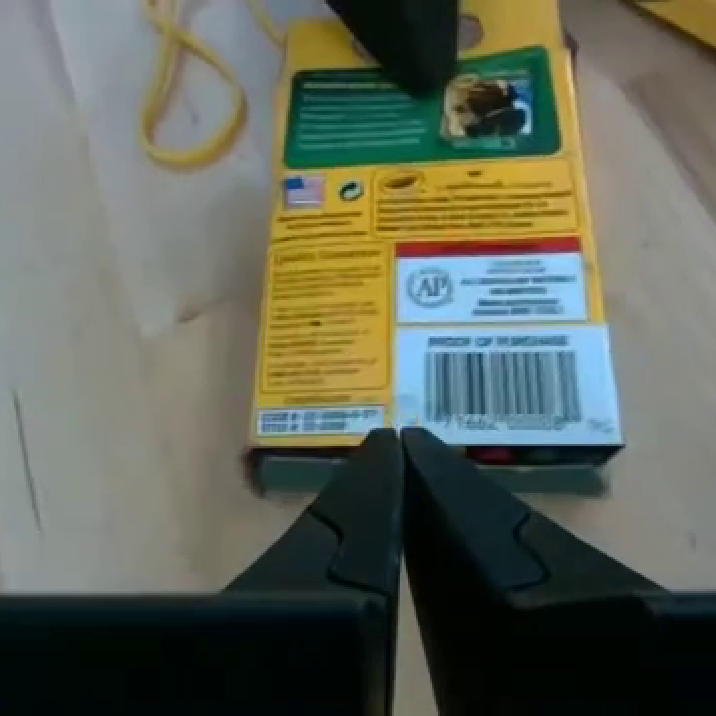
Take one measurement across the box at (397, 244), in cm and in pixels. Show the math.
Physical size ≈ 6.8 cm
Endpoints: (270, 244), (592, 246)
Size in pixels = √((592 - 270)² + (246 - 244)²) = 322 px
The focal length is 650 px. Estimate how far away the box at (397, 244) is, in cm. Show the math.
Distance from the camera = focal length × physical size / size in pixels = 650 × 6.8 / 322 = 13.7 cm
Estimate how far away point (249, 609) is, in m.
0.034
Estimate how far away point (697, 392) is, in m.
0.131
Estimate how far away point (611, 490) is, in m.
0.128
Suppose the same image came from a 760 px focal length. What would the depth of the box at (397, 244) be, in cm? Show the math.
Distance from the camera = focal length × physical size / size in pixels = 760 × 6.8 / 322 = 16.0 cm
